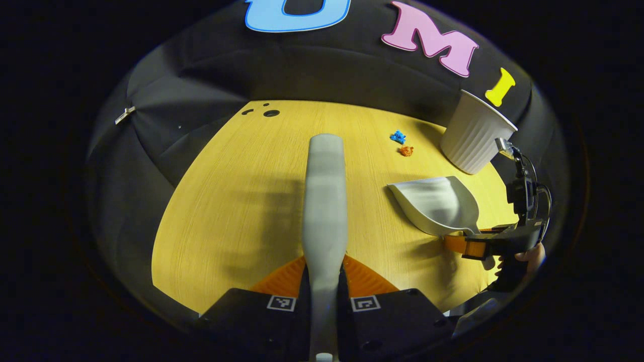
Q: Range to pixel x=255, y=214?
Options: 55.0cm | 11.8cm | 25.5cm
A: 25.5cm
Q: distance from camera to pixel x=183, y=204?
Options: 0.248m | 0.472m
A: 0.248m
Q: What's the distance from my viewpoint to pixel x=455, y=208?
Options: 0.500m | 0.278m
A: 0.278m
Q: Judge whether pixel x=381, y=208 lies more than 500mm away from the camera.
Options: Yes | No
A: No
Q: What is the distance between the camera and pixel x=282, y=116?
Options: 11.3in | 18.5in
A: 18.5in
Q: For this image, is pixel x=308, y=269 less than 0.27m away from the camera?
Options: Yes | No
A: Yes
